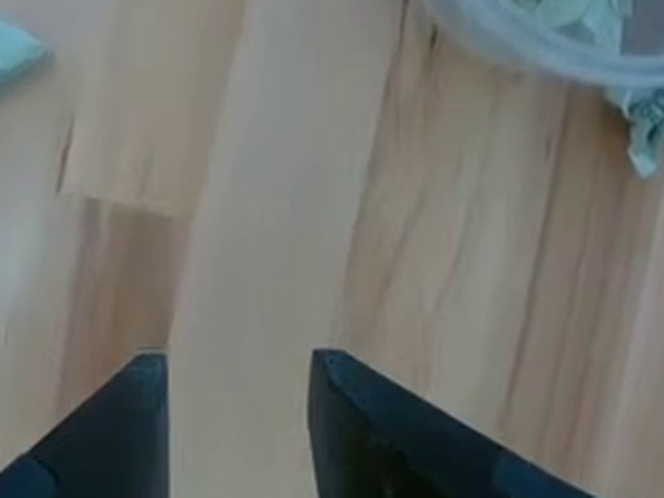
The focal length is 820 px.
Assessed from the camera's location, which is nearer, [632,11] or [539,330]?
[632,11]

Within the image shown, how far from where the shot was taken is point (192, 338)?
8.73 inches

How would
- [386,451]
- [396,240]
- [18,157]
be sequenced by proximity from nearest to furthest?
[386,451] < [18,157] < [396,240]

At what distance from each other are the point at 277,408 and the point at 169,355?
0.034 metres

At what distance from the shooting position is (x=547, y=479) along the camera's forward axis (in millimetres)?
74

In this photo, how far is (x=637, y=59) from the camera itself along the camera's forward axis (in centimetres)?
19.7

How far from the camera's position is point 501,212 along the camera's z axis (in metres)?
0.246

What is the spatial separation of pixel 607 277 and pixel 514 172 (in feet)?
0.135

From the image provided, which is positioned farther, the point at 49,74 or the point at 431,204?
the point at 431,204

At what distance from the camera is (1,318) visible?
0.208 metres

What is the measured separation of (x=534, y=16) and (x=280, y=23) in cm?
7.0

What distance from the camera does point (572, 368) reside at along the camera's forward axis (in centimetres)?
25.1

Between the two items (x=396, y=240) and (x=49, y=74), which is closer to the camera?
(x=49, y=74)

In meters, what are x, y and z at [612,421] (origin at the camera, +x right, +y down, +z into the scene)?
(0.079, 0.050, 0.253)

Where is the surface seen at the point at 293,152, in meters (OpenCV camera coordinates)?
(-0.012, -0.027, 0.230)

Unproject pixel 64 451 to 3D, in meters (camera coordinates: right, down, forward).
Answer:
(-0.025, 0.019, 0.072)

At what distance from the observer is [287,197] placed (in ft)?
0.753

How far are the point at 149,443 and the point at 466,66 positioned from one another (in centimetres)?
18.8

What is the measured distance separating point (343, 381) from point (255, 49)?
151mm

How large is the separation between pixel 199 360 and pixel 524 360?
93 millimetres

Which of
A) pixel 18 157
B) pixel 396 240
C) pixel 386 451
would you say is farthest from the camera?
pixel 396 240

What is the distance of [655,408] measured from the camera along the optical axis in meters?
0.257

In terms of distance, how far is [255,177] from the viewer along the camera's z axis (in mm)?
227
